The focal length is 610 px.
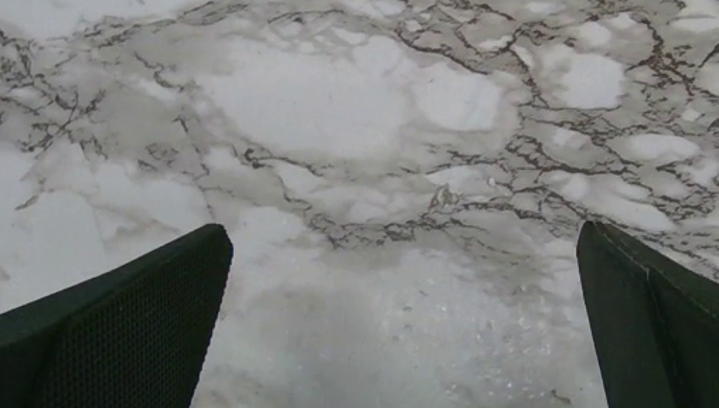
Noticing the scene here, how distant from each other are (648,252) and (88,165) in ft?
0.662

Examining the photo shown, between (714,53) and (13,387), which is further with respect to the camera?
(714,53)

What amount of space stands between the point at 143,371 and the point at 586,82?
0.512ft

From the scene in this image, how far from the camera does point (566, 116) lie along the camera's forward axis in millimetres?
194

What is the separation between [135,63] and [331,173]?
98 millimetres

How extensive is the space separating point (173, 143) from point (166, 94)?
0.071 feet

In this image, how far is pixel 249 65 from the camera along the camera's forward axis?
0.767ft

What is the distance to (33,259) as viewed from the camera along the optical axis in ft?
0.769

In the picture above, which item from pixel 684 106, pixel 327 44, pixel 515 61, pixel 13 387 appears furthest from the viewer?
pixel 327 44

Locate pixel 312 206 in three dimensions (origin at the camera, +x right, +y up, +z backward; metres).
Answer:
(-0.015, 0.000, -0.210)

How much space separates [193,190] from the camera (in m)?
0.225

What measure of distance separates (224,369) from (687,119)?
166 millimetres

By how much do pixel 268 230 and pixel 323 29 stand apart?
7.8cm

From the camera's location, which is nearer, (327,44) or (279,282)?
(279,282)

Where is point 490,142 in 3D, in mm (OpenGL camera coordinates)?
(43, 20, -199)

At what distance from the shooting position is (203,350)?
0.465 ft

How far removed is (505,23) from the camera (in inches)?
8.26

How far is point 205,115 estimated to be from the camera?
23.3cm

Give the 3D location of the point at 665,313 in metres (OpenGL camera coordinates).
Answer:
(0.050, -0.018, -0.096)

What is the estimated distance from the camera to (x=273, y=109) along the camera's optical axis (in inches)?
8.88

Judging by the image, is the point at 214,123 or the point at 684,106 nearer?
the point at 684,106

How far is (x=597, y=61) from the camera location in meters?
0.196

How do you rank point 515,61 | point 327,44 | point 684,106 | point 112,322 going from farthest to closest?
point 327,44, point 515,61, point 684,106, point 112,322
